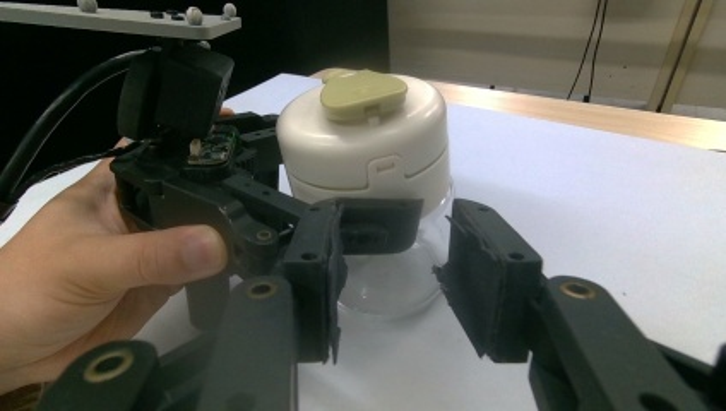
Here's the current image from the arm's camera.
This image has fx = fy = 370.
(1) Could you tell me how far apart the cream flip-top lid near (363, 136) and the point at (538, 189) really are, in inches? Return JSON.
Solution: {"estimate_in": 7.5}
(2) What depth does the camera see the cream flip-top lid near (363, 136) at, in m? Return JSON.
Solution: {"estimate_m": 0.143}
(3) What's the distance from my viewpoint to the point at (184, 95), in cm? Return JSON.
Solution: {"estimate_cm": 13.7}
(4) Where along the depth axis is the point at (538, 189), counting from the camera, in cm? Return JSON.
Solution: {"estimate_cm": 28.0}
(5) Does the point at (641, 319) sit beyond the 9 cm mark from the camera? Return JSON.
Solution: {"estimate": true}
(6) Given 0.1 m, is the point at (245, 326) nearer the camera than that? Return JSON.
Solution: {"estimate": true}
